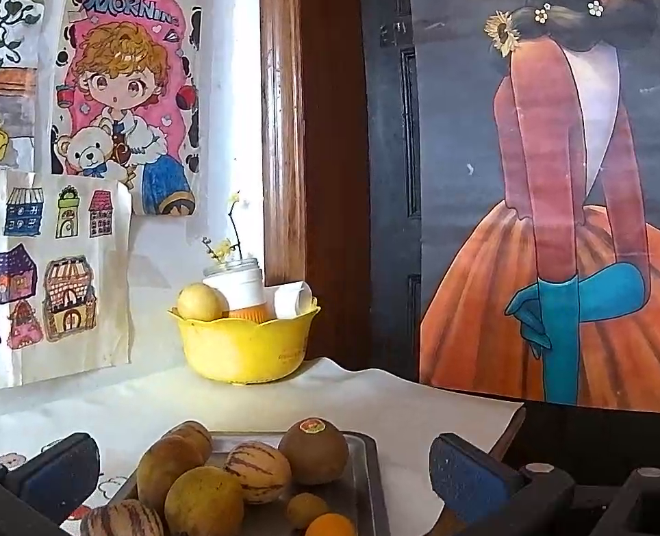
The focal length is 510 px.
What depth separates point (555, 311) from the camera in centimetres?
82.7

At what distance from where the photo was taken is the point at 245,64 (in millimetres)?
812

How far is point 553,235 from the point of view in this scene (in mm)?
821

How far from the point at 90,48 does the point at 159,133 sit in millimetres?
169

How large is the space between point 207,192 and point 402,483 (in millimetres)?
566

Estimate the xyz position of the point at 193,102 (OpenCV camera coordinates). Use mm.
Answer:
(-210, -268, 766)

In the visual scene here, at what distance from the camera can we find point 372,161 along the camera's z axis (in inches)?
37.92

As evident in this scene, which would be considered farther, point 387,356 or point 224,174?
point 387,356

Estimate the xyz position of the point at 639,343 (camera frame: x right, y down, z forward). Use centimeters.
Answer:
(54.0, 11.6, 75.9)

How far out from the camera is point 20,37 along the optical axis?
50.9cm

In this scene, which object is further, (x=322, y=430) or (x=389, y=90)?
(x=389, y=90)

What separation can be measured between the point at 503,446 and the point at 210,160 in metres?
0.606

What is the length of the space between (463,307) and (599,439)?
0.357 metres

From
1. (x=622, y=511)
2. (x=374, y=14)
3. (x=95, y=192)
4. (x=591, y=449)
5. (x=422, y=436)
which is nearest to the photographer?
(x=622, y=511)

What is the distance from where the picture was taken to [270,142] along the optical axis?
31.43 inches

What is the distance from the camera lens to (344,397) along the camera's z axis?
0.632 meters

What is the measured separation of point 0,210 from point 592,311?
89.3cm

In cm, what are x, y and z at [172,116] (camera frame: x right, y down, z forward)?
(-23.4, -23.7, 73.3)

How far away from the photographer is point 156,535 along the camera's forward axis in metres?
0.268

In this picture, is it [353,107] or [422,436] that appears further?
[353,107]

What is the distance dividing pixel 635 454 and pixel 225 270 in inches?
30.76

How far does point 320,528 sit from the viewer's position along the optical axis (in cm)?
28.2

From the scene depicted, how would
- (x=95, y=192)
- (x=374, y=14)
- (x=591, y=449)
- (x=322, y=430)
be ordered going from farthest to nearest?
(x=374, y=14) → (x=591, y=449) → (x=95, y=192) → (x=322, y=430)
